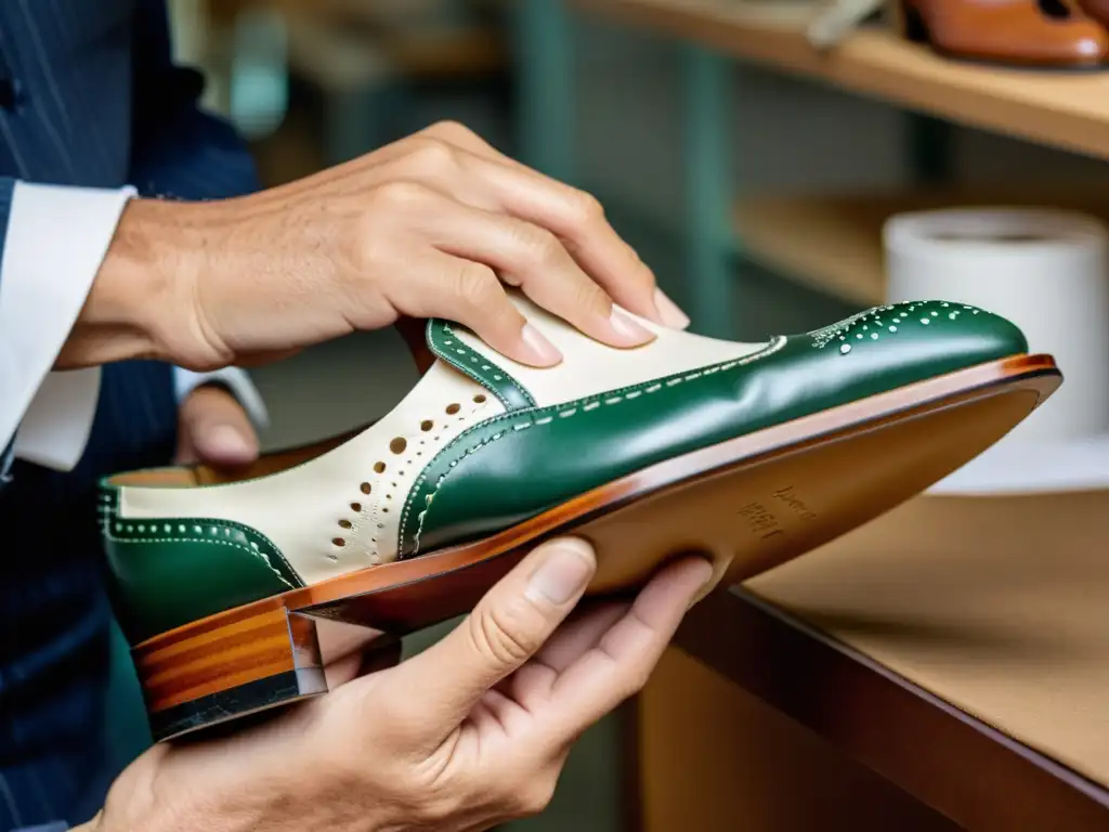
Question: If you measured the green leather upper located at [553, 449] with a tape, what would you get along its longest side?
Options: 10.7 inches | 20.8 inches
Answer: 10.7 inches

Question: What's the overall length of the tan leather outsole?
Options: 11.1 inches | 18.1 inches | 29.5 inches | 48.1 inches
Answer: 11.1 inches

